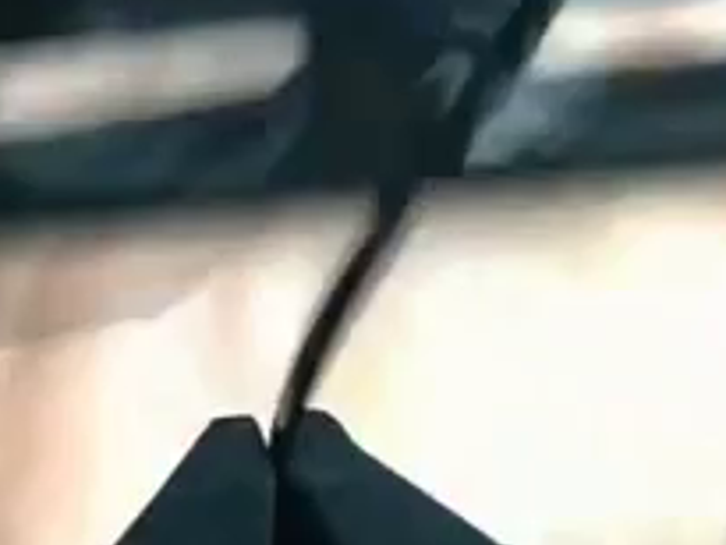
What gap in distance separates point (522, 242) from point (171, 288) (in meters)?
0.124

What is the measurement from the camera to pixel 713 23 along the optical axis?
0.516m

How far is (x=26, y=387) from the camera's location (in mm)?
362

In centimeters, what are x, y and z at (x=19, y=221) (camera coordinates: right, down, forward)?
(-13.9, -2.1, 44.6)

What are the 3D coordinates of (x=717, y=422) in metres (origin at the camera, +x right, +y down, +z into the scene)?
(0.095, 0.041, 0.339)

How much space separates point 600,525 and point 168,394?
0.433ft

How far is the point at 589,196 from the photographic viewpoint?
44.0 cm

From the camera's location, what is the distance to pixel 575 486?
1.050 ft

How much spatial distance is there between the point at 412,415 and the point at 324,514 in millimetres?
263

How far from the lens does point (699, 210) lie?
1.401ft

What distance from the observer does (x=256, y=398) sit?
35.4 centimetres

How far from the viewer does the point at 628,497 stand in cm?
31.7

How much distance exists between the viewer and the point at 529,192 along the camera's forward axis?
44.2 centimetres

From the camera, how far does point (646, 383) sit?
1.157 feet

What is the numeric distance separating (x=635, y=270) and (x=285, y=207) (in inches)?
5.10

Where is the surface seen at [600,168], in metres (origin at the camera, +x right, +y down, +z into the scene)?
(0.086, -0.039, 0.453)
